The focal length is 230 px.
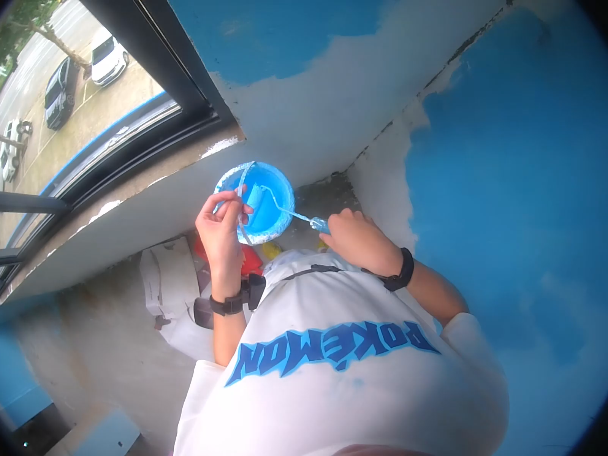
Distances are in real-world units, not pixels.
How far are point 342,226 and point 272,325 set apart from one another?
189mm

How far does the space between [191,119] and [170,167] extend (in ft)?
0.44

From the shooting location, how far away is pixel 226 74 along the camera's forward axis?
25.2 centimetres

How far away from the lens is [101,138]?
0.47 meters

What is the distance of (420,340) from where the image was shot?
256mm

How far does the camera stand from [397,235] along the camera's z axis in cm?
124.3

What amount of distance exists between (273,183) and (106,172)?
488 mm

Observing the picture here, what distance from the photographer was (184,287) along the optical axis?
1.64 meters

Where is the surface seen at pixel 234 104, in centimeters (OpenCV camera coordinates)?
(-11.6, -20.8, 33.9)

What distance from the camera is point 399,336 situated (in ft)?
0.85

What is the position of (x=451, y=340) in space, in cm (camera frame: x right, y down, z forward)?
(23.5, 18.0, 28.3)

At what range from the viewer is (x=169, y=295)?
1638mm

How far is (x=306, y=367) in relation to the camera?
0.23 meters

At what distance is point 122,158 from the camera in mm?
462

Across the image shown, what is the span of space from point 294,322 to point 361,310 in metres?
0.10

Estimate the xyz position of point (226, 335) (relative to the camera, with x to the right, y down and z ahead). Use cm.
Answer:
(-13.8, 19.5, 37.4)

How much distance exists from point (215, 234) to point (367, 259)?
0.768ft
